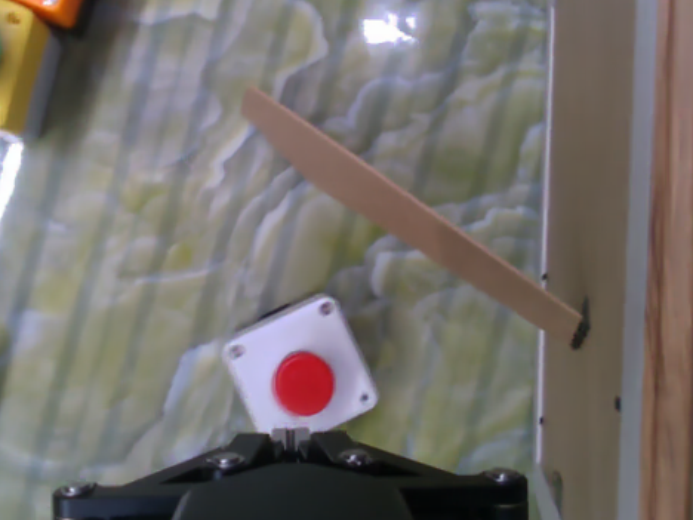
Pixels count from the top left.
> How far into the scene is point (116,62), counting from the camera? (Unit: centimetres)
Somewhere near 44.0 centimeters.
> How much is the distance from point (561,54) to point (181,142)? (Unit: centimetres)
About 25.1 centimeters.
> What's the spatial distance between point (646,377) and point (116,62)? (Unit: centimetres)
My estimate is 37.3 centimeters.
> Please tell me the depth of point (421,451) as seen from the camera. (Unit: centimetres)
Approximately 46.8 centimeters.
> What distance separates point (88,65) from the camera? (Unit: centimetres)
Roughly 43.8 centimeters.
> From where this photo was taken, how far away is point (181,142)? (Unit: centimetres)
About 44.6 centimeters from the camera.
